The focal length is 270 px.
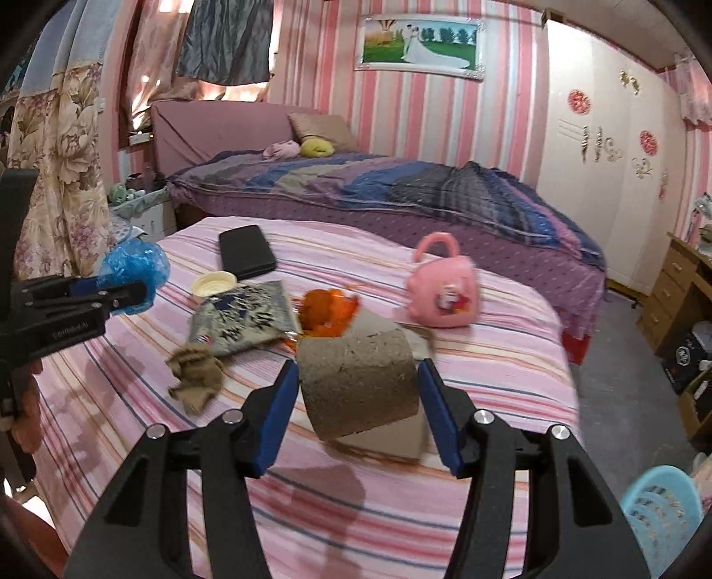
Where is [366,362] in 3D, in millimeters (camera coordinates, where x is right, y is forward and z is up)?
(4, 115, -30)

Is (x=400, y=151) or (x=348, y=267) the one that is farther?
(x=400, y=151)

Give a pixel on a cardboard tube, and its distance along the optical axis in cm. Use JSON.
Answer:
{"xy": [361, 383], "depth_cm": 11.2}

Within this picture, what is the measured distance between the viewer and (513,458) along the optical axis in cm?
5.3

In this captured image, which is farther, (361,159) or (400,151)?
(400,151)

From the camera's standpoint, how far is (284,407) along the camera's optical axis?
90 millimetres

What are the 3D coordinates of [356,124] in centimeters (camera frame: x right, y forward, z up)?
(-0.3, 255.1, 179.7)

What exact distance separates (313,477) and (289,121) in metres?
2.745

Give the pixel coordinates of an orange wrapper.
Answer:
(327, 314)

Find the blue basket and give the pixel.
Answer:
(663, 512)

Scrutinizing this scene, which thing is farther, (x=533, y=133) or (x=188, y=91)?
(x=533, y=133)

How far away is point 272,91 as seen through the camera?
1.957 m

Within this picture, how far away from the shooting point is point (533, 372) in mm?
228

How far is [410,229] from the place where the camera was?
2.741ft

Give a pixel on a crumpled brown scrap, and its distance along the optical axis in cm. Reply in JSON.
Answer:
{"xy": [196, 372], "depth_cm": 17.9}

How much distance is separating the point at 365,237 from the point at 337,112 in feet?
9.281

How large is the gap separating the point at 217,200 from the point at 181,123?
80.9 cm

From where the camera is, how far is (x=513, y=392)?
0.208 m

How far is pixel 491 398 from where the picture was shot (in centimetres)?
20.5

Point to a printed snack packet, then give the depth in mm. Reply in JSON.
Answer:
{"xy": [245, 318], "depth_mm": 245}

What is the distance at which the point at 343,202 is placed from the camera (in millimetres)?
892

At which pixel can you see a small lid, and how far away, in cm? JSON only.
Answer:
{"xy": [215, 284], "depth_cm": 33.2}

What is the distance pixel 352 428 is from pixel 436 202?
0.835 metres
